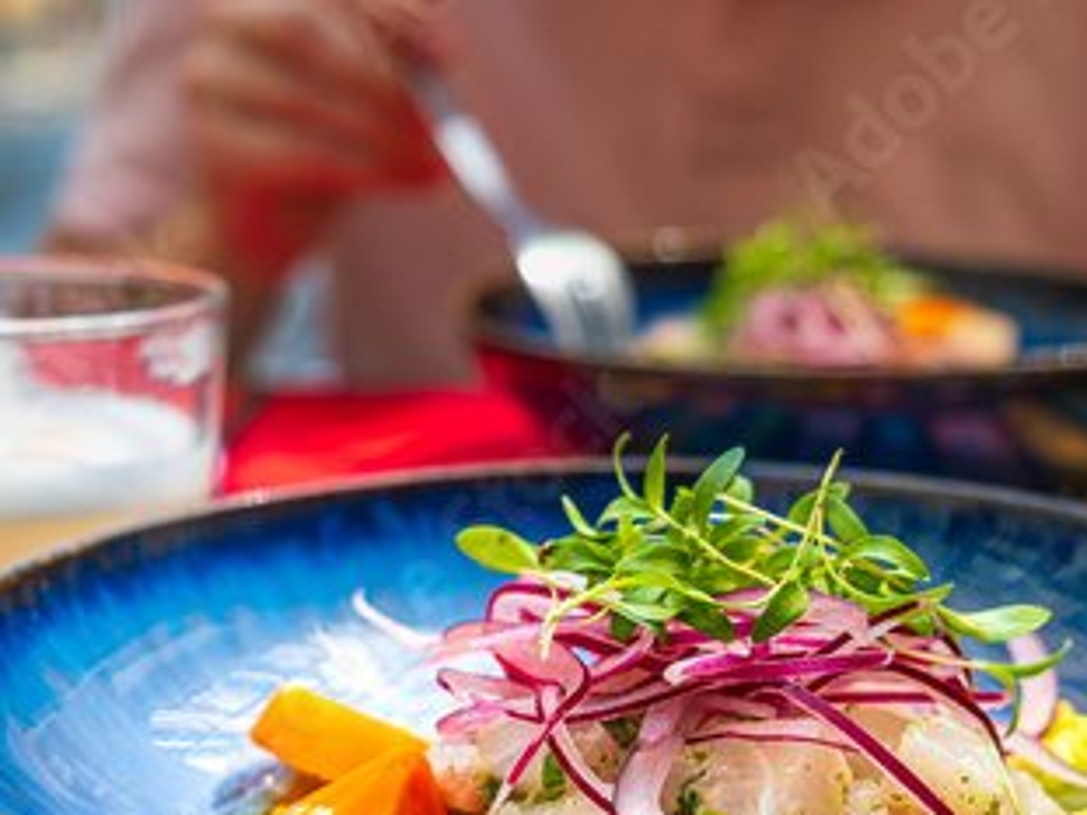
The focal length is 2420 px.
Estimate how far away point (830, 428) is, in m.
0.581
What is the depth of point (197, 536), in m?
0.466
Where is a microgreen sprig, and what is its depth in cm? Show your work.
Pixel: (732, 557)
Edges: (466, 529), (1046, 613)
Apparent size = √((1046 − 466)² + (613 − 529)²) = 586 px
Real size ≈ 10.4 cm
Depth = focal length × real size ÷ apparent size = 2420 × 10.4 ÷ 586 = 42.9 cm
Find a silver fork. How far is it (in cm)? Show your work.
Pixel: (536, 243)
Edges: (410, 71), (623, 348)
Apparent size = √((623 − 410)² + (348 − 71)²) = 349 px
Real size ≈ 10.9 cm
Depth = focal length × real size ÷ apparent size = 2420 × 10.9 ÷ 349 = 75.6 cm
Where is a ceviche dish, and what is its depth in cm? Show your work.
Pixel: (826, 309)
Edges: (655, 320), (1015, 323)
Apparent size = √((1015 − 655)² + (323 − 320)²) = 360 px
Real size ≈ 10.7 cm
Depth = focal length × real size ÷ apparent size = 2420 × 10.7 ÷ 360 = 71.9 cm
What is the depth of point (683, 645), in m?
0.423
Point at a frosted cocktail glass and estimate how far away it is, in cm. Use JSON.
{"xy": [1, 417], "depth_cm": 50.4}
